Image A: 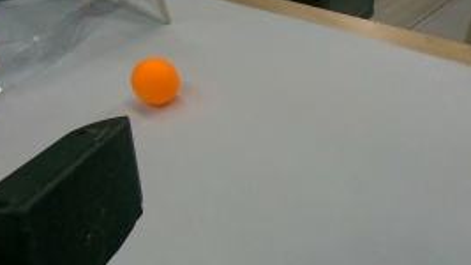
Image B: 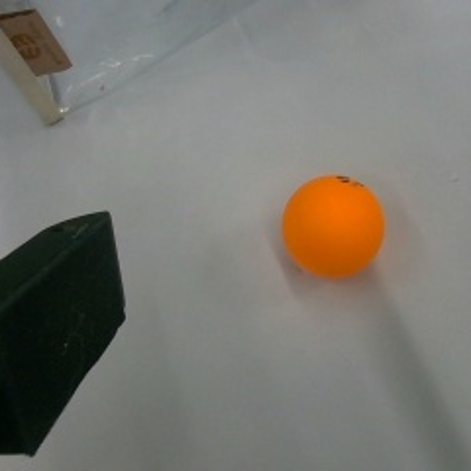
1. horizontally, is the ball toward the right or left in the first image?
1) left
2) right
1
